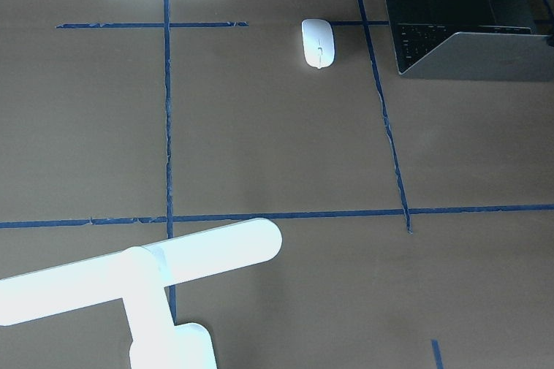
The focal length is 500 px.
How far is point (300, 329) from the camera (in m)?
0.77
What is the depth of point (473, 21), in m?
1.02
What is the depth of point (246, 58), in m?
0.97
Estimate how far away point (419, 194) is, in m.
0.88
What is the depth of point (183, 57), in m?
0.97
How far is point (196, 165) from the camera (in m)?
0.88
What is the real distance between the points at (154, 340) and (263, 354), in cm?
37.9
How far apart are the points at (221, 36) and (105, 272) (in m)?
0.65
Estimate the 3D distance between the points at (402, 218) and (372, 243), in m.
0.07
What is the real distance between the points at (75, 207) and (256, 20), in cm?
51.1
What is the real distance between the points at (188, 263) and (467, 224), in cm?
59.7
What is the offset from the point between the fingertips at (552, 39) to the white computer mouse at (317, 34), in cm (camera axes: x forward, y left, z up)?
19.8, 31.6, 5.6
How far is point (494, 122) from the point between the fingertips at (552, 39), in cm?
20.0
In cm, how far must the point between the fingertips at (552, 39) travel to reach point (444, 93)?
21.1
